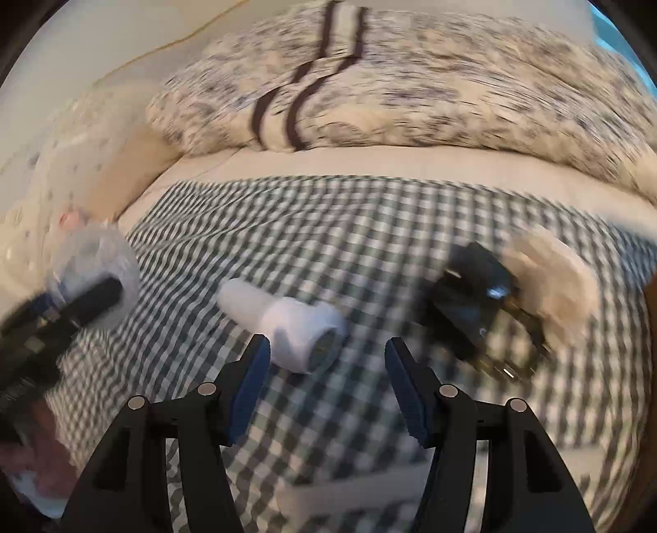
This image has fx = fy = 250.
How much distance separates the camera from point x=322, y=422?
13.5 centimetres

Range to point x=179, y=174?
54.2 centimetres

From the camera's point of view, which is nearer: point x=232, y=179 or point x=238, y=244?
Point x=238, y=244

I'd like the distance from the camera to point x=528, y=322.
13.1 centimetres

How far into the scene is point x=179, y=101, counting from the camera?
51.3 centimetres

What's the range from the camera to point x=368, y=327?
16.9 centimetres

